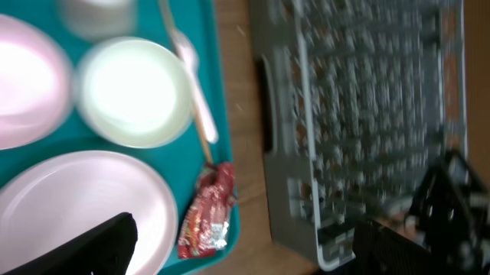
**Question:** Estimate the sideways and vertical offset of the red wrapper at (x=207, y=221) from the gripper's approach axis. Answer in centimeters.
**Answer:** 5.3 centimeters left, 18.2 centimeters down

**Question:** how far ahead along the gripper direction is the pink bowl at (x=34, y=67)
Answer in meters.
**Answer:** 0.189 meters

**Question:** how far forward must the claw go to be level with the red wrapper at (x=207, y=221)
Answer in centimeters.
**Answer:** 18.6 centimeters

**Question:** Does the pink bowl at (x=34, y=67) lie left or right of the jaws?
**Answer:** left

